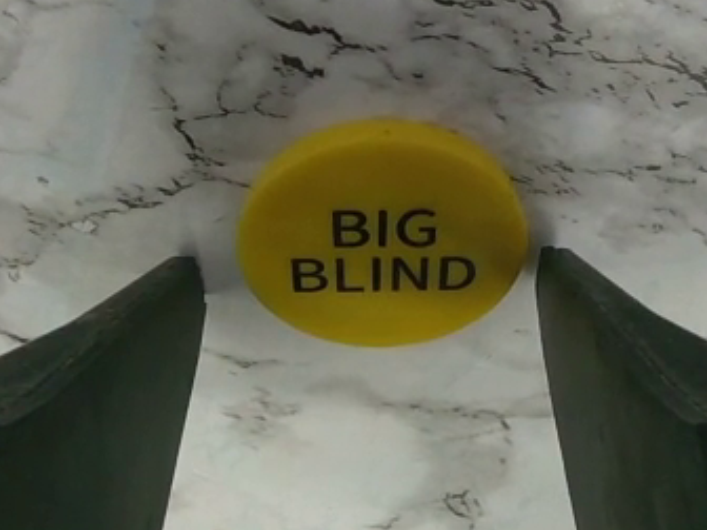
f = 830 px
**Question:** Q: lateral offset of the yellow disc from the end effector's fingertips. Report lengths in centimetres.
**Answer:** Probably 0.3 centimetres to the right.

